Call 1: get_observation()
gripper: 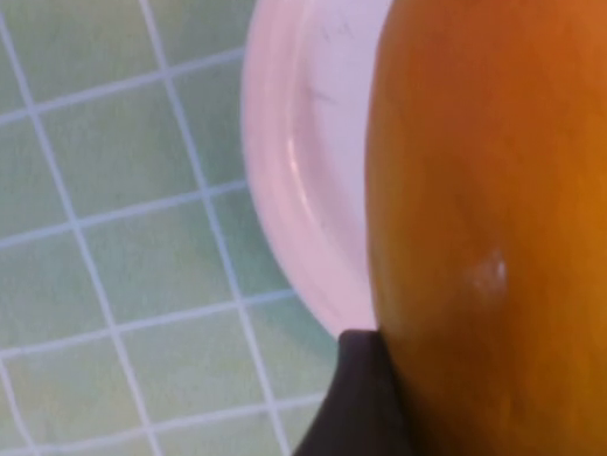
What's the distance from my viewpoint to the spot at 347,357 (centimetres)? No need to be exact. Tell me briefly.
Around 10 centimetres.

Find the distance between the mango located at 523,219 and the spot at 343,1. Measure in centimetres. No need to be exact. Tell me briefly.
My estimate is 15 centimetres.

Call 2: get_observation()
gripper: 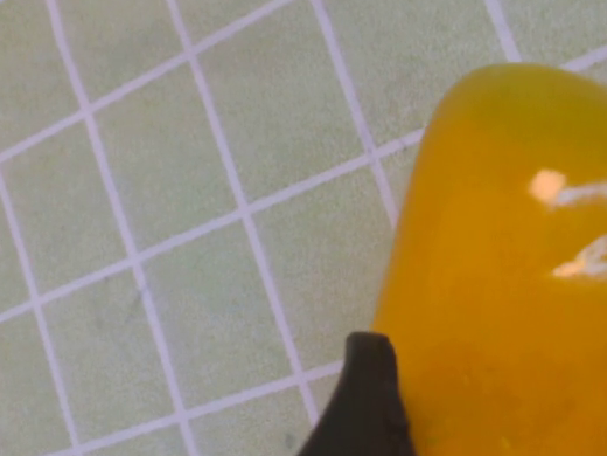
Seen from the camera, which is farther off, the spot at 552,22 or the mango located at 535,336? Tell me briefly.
It would be the spot at 552,22.

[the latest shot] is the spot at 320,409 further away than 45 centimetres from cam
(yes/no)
no

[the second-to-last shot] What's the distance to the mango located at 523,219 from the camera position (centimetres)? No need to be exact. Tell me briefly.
Looks like 8 centimetres.

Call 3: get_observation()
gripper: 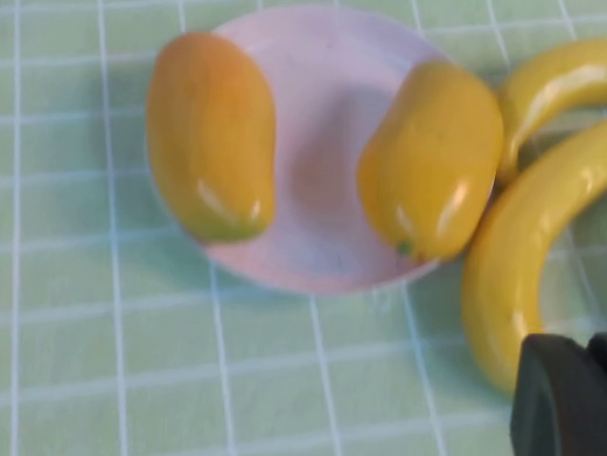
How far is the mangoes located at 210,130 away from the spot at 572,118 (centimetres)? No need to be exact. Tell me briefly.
Close to 22 centimetres.

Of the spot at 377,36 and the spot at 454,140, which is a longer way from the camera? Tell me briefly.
The spot at 377,36 is more distant.

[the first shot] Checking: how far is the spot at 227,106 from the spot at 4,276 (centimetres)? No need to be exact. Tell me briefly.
I get 11 centimetres.

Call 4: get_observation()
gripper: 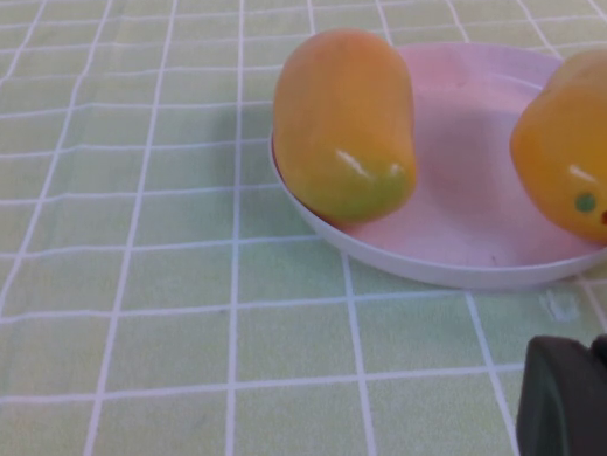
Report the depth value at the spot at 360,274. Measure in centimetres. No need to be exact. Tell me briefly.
Depth: 30 centimetres.

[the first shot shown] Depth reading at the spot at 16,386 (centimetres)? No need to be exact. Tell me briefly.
Approximately 27 centimetres.

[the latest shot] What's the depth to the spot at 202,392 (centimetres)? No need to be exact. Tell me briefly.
Around 26 centimetres.

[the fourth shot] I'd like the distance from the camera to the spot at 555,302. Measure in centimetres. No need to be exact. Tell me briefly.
The spot at 555,302 sits about 28 centimetres away.

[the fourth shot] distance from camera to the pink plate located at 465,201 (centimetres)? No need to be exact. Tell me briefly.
Somewhere near 33 centimetres.

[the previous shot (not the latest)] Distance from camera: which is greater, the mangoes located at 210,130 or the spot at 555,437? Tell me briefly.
The mangoes located at 210,130, it's more distant.

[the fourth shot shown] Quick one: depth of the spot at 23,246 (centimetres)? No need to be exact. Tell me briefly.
I'd say 32 centimetres.

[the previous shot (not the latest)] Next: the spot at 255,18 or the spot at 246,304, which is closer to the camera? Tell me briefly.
The closer one is the spot at 246,304.

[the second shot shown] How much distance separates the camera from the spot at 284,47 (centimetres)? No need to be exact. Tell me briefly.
The spot at 284,47 sits about 19 centimetres away.

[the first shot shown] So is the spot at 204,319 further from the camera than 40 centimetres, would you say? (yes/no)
no

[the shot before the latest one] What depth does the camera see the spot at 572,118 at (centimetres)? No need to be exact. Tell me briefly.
That's 42 centimetres.

